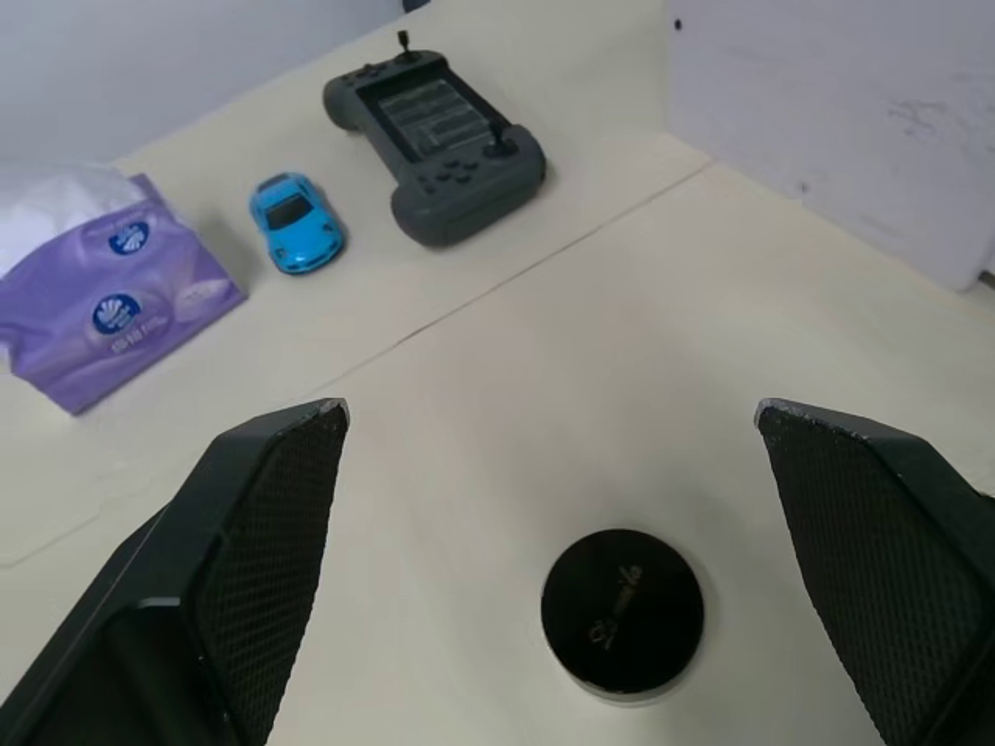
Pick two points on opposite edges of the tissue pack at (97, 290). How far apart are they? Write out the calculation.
Physical size: about 8.3 cm
Edges: (59, 236), (149, 363)
Size in the image = sqrt((149 - 59)^2 + (363 - 236)^2) = 156 px
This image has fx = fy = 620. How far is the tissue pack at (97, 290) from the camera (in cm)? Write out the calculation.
Depth = focal length * physical size / size in the image = 620 * 8.3 / 156 = 33.0 cm
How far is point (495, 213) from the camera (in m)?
0.361
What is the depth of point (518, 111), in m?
0.433
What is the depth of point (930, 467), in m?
0.069
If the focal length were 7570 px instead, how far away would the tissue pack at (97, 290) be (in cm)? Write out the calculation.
Depth = focal length * physical size / size in the image = 7570 * 8.3 / 156 = 402.8 cm
